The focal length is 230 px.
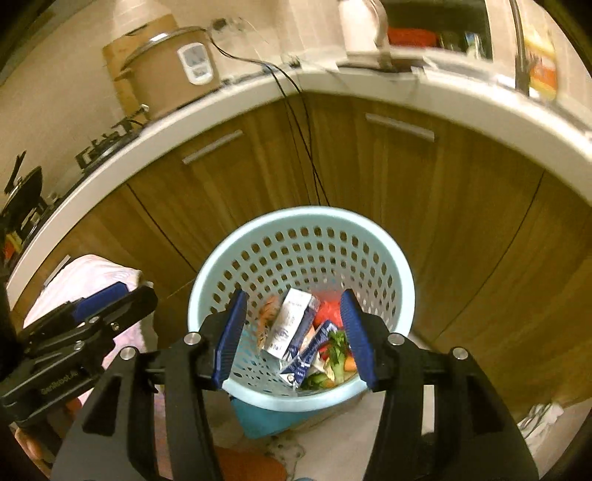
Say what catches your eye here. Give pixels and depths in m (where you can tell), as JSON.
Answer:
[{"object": "white countertop", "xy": [481, 107]}, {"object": "larger carton", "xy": [290, 323], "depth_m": 0.388}, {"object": "smaller carton", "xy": [309, 353], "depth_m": 0.337}, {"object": "basket stand brown wooden cabinets", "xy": [462, 207], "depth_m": 0.301}]

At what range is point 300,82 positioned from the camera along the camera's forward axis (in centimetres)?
42.3

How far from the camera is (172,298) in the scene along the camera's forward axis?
0.580 m

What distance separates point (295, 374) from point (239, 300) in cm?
27.0

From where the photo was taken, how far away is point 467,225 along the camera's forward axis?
0.309m

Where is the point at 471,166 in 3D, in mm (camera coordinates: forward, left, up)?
(247, -257, 108)

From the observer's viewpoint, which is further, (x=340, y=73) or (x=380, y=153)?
(x=380, y=153)

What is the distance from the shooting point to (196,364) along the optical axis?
0.062 m

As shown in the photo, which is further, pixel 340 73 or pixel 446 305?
pixel 446 305

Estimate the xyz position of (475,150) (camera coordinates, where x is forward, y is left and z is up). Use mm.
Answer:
(225, -251, 126)

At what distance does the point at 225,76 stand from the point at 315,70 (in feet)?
1.373

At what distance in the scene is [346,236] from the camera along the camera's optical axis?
33.5 centimetres

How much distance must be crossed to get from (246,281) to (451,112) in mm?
403

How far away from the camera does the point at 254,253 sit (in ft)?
1.171

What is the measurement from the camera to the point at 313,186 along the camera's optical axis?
2.117 ft

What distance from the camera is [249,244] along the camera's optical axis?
1.125 feet

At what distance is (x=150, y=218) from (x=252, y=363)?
1.231ft

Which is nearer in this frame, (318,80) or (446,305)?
(318,80)
